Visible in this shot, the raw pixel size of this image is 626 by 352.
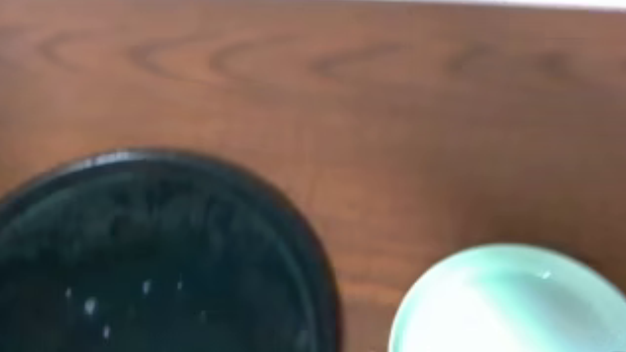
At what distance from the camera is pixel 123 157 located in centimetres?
59.6

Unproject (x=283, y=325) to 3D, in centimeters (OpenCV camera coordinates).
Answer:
(-2.5, 11.9, 51.2)

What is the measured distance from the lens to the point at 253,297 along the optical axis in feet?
1.73

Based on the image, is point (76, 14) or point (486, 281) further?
point (76, 14)

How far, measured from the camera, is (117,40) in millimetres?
697

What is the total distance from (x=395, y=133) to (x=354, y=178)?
0.06 meters

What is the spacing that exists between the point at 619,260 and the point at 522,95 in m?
0.18

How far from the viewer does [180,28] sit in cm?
69.8

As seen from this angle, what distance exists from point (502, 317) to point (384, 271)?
0.10 m

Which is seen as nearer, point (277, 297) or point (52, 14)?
point (277, 297)

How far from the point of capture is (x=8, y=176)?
24.10 inches

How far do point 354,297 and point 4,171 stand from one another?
36.6cm

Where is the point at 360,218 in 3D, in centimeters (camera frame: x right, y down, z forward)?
(4.0, 3.7, 56.4)

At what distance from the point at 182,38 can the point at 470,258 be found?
0.39 m

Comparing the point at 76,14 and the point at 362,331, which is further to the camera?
the point at 76,14

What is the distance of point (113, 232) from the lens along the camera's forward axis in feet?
1.86

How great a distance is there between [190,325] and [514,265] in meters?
0.26

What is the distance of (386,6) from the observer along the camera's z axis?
0.69 meters

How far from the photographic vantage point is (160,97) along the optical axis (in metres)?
0.65

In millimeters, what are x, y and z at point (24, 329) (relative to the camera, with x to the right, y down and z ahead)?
(-244, 129, 523)

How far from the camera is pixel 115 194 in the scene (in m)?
0.59
